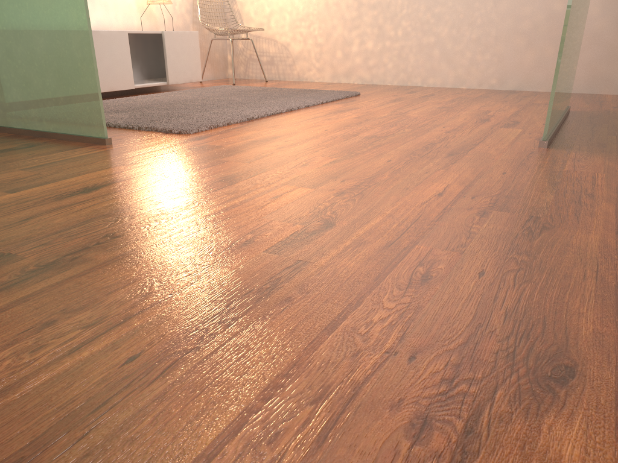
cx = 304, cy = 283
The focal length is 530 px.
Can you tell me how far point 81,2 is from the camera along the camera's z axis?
1.99 metres

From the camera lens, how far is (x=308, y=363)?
740 millimetres

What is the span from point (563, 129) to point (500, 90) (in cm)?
208

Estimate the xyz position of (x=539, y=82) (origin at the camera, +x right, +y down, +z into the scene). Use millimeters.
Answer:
(1895, -1623, 4297)

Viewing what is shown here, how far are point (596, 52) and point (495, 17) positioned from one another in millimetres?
819

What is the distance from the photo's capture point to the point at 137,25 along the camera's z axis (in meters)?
4.41

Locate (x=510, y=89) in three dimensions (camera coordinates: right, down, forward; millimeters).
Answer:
(1706, -1606, 4413)

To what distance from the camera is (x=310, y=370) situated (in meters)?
0.72

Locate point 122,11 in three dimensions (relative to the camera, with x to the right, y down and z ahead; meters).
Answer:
(-1.46, -2.17, 4.25)

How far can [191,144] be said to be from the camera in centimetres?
222

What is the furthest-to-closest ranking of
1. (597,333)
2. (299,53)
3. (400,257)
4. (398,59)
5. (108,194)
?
1. (299,53)
2. (398,59)
3. (108,194)
4. (400,257)
5. (597,333)

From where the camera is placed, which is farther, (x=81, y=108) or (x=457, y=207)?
(x=81, y=108)

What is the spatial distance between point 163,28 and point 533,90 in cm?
319

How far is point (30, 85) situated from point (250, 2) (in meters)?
3.53

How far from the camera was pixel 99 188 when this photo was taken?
1.58m

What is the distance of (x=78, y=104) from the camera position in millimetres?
2194

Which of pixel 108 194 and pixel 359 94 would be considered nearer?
pixel 108 194

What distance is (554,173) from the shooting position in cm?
175

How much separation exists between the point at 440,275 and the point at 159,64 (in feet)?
14.2

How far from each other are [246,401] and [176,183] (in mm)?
1118

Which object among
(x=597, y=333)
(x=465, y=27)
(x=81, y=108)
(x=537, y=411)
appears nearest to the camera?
(x=537, y=411)

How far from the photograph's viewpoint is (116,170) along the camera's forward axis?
1785mm

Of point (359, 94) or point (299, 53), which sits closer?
point (359, 94)
